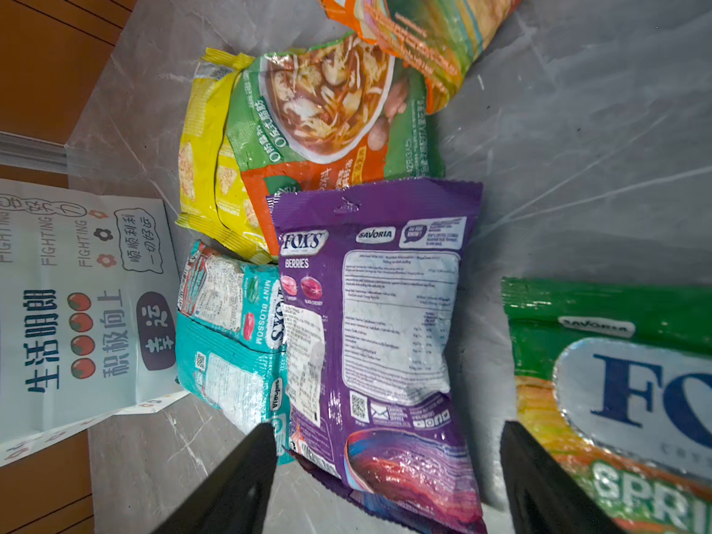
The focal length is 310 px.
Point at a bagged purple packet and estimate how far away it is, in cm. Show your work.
Position in the image: (371, 242)
Endpoints: (376, 183), (383, 517)
Size in pixels = √((383 − 376)² + (517 − 183)²) = 334 px
Actual size ≈ 16.7 cm
Depth = focal length × actual size ÷ size in pixels = 310 × 16.7 ÷ 334 = 15.5 cm
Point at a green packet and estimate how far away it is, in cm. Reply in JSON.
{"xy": [674, 386], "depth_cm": 9.5}
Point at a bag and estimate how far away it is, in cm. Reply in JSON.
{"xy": [69, 276], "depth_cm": 24.7}
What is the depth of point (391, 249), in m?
0.141
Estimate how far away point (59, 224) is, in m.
0.255
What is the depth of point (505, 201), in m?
0.144
